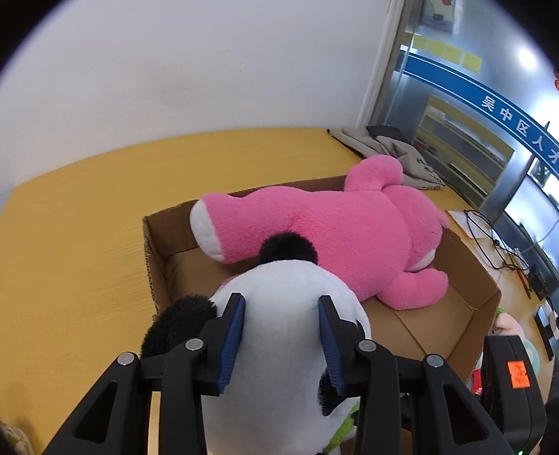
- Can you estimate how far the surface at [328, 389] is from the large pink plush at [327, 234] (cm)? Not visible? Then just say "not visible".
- approx. 16.9 cm
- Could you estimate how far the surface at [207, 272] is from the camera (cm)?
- approx. 28.7 cm
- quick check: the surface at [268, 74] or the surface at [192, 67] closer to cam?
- the surface at [192, 67]
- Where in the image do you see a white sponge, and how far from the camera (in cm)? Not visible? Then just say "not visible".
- not visible
